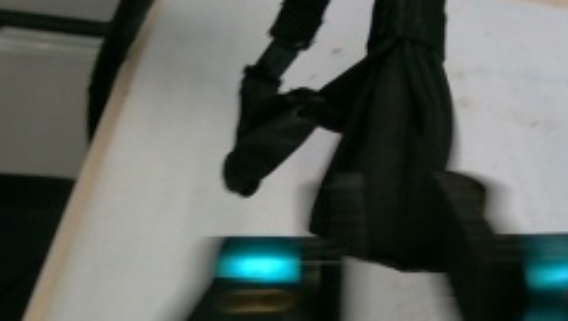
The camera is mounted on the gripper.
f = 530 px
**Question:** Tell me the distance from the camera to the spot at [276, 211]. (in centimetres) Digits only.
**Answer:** 30.9

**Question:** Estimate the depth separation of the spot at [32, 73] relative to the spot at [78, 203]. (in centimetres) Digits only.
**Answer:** 106.7

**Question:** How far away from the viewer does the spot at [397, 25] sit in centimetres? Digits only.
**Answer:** 11.6

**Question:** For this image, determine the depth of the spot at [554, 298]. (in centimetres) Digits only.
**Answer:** 6.5

